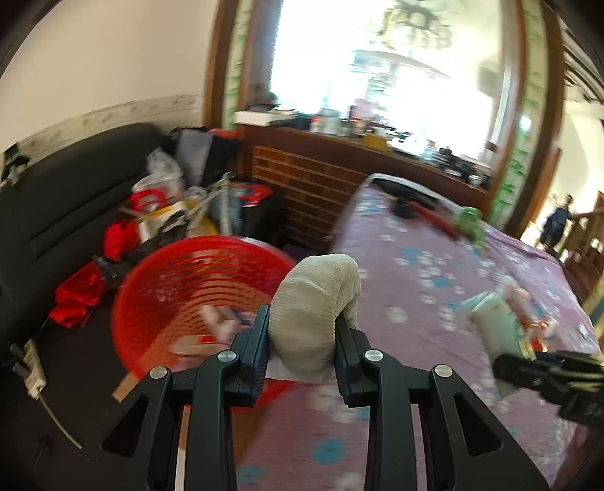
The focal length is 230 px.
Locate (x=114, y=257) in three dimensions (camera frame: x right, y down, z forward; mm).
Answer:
(-683, 21, 650)

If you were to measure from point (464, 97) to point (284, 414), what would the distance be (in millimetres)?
1230

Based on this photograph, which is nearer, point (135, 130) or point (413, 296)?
point (413, 296)

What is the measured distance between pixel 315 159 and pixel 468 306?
819 mm

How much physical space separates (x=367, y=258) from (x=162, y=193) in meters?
0.785

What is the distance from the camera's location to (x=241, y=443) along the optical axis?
0.470 ft

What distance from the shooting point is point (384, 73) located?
769 millimetres

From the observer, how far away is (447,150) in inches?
30.50

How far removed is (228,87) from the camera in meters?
1.048

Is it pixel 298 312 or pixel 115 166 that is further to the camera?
pixel 115 166

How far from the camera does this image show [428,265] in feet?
1.213

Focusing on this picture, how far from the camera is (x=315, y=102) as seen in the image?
98.1 cm

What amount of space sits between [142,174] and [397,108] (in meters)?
1.165

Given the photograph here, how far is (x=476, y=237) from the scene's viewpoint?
0.463m

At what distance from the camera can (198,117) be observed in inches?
46.41

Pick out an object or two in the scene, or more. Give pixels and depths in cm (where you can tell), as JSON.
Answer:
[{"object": "red mesh basket", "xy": [181, 287]}, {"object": "beige cloth wad", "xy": [313, 306], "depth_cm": 9.2}, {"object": "black sofa", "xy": [56, 211]}]

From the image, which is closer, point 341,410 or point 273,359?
point 273,359

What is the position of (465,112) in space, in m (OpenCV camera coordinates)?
(0.747, -0.628, 0.706)
